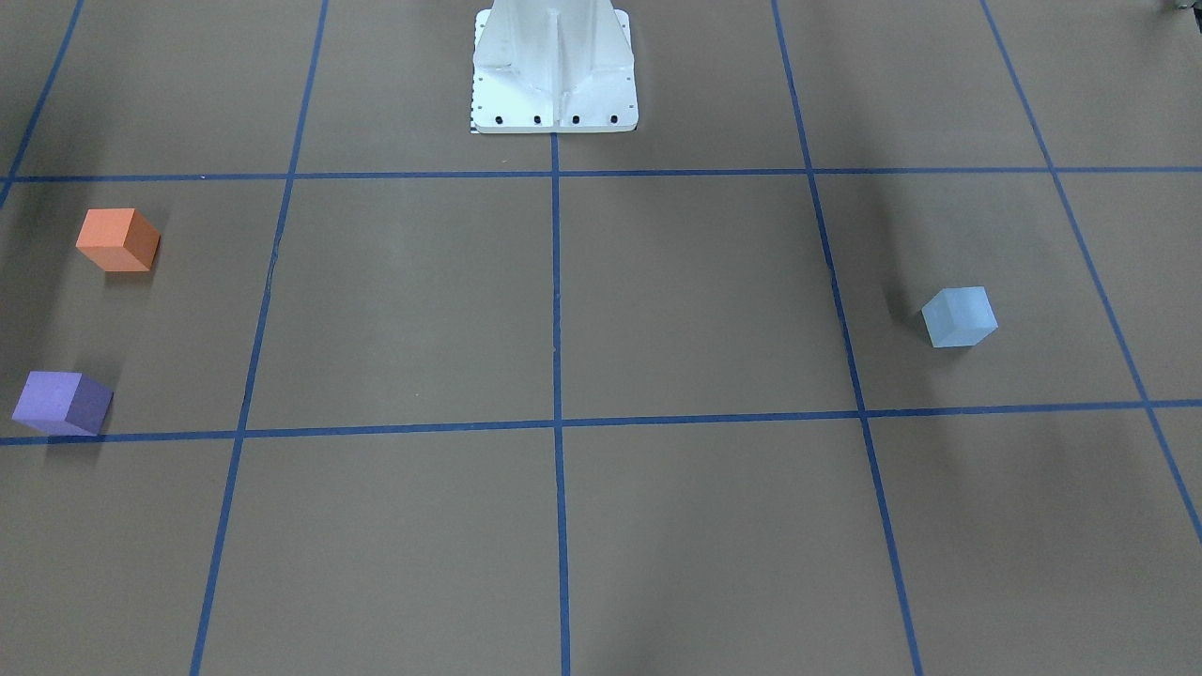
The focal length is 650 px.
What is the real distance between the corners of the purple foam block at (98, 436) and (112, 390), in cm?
5.7
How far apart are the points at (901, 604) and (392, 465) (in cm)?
63.1
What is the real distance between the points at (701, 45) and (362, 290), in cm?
70.7
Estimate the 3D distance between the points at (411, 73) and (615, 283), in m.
0.51
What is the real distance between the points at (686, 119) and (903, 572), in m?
0.74
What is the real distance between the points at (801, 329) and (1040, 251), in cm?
40.8
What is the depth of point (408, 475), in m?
0.80
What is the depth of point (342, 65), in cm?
106.3
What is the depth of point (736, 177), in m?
1.01
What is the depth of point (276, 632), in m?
0.72
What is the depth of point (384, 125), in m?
1.02
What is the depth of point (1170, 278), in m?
0.97
